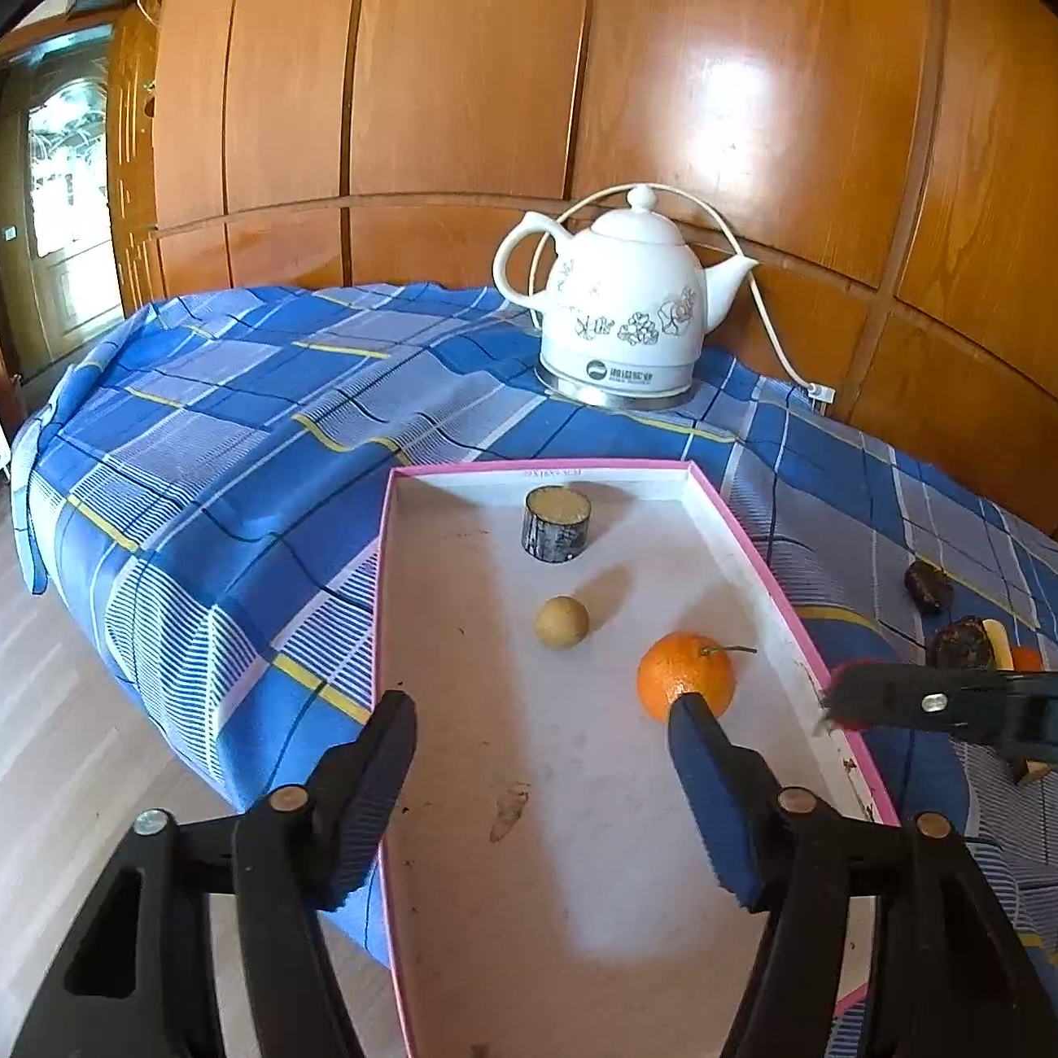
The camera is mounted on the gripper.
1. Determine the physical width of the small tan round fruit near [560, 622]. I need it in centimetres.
It measures about 2.4 centimetres.
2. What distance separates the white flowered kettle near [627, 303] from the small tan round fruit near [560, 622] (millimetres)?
That's roughly 280 millimetres.
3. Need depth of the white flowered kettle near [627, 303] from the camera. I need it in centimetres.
35.6 centimetres from the camera.
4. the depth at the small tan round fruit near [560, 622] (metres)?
The camera is 0.218 metres from the small tan round fruit near [560, 622].
